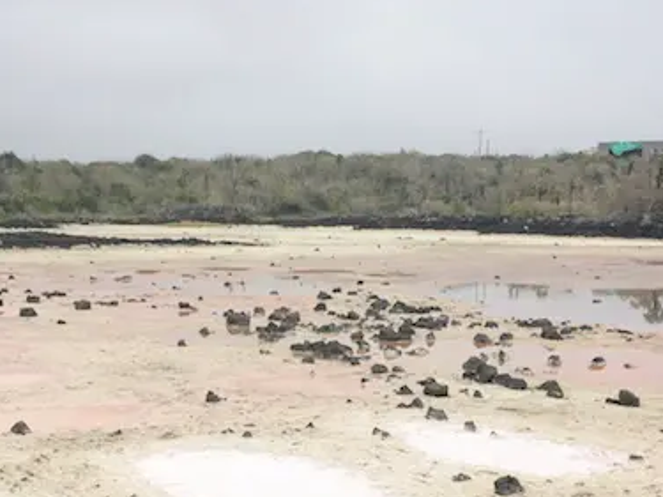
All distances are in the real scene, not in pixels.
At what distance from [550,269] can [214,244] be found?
53.0 feet

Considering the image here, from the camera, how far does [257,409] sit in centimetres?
1097

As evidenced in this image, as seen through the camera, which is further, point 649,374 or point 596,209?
point 596,209

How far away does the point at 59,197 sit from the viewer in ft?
241

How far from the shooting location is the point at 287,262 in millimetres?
35013

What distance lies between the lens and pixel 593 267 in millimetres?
34382

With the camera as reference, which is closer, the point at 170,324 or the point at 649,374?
the point at 649,374

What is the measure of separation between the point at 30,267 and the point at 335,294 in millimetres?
12359

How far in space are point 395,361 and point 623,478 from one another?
634 centimetres

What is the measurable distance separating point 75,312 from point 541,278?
15662 millimetres

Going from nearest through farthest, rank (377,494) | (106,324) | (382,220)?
1. (377,494)
2. (106,324)
3. (382,220)

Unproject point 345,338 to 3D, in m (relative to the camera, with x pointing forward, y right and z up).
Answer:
(16.85, 0.24, -1.56)

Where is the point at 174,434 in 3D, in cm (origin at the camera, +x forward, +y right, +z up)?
(979, -160, -188)

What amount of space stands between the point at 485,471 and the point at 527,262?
92.6 ft

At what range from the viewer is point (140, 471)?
8.48m

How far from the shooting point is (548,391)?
12071 mm

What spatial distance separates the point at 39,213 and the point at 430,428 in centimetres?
6299

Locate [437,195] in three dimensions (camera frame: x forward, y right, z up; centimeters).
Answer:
(7821, 826, 406)

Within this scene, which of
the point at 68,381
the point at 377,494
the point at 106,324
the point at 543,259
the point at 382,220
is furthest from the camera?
the point at 382,220

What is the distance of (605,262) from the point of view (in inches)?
1446

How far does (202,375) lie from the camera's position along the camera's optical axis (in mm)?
13142

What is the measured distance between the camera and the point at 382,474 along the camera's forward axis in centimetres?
845

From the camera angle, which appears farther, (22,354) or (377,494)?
(22,354)
